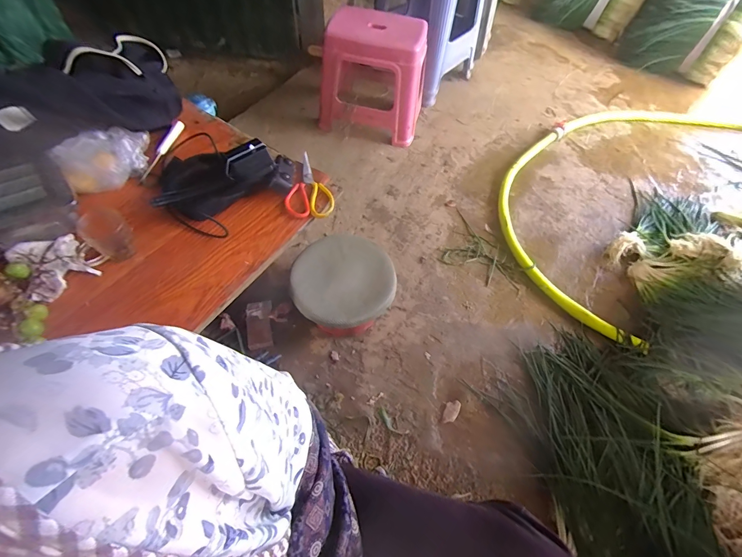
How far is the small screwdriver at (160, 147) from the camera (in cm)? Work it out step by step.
Edges: (182, 121), (139, 181)
True size parallel to the image plane ≈ 16.1 cm
Size in the image = √((182 - 139)² + (181 - 121)²) = 74 px
Focal length ≈ 340 px
Distance = focal length · true size / size in the image = 340 · 16.1 / 74 = 74.0 cm
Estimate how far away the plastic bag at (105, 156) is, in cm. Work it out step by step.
Edges: (48, 154), (149, 137)
True size parallel to the image plane ≈ 19.8 cm
Size in the image = √((149 - 48)² + (154 - 137)²) = 102 px
Distance = focal length · true size / size in the image = 340 · 19.8 / 102 = 66.0 cm
